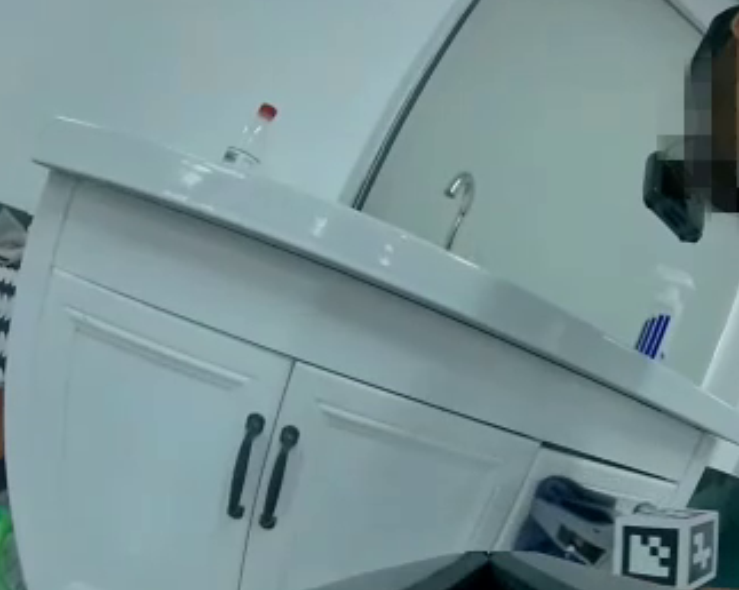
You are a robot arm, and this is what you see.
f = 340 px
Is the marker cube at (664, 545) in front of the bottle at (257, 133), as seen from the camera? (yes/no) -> Yes
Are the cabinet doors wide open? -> No, they are closed.
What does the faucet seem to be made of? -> Shiny metal
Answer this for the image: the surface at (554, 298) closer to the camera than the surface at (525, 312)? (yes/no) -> No
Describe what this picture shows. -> A tilted view of a white bathroom-style vanity with dark door handles, a curved metal faucet, a mirror behind it, and a few items on the countertop.
